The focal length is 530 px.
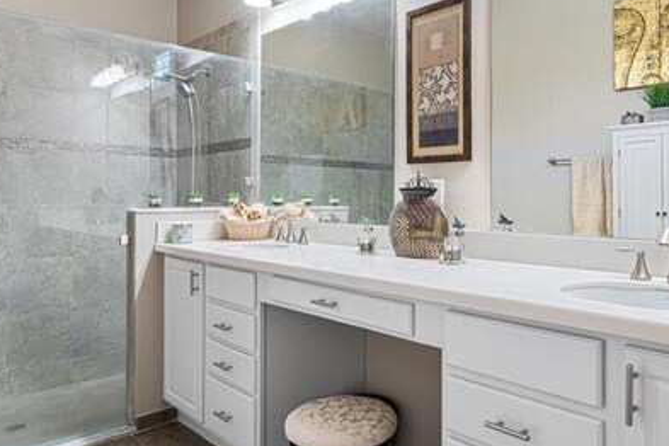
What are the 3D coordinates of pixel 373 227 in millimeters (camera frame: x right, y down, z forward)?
(168, 15, 2167)

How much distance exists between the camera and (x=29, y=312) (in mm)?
2539

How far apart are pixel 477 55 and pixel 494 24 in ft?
0.39

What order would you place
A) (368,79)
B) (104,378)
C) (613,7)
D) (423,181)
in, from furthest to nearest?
(104,378), (368,79), (423,181), (613,7)

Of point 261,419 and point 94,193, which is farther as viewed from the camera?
point 94,193

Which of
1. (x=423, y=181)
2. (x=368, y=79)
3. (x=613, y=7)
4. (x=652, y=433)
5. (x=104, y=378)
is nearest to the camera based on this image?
(x=652, y=433)

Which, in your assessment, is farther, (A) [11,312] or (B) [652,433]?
(A) [11,312]

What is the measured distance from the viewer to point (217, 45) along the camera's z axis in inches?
129

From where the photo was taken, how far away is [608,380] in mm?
910

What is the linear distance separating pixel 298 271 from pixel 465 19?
1.04m

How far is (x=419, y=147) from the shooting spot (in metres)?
2.00

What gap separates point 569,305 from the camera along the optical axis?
0.96 metres

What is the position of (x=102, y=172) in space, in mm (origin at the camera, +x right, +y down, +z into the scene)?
(-1056, -240, 2635)

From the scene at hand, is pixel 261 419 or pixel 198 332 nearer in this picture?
pixel 261 419

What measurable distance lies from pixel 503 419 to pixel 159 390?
2.01 m

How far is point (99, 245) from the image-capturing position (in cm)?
262

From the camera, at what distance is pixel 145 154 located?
2.76m

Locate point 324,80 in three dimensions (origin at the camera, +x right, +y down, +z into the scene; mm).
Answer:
(-38, -671, 2489)

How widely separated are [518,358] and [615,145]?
2.33 ft

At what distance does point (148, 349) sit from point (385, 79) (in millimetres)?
1676

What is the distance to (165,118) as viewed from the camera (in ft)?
9.34

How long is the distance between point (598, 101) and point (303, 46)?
159cm

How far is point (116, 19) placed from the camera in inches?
136
